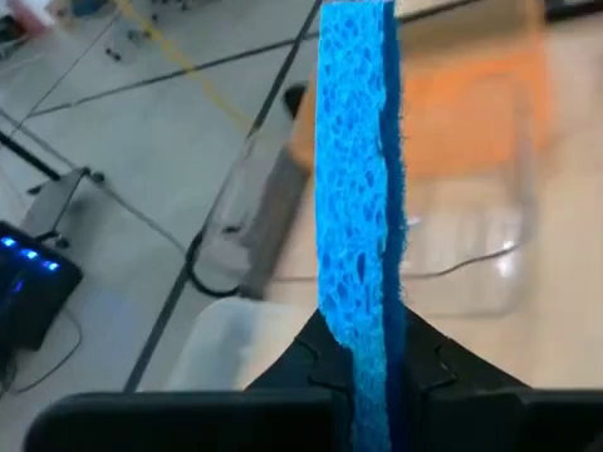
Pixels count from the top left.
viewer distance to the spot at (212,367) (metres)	0.341
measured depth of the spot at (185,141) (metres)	2.547
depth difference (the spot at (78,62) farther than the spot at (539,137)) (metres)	4.392
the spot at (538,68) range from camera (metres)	0.424
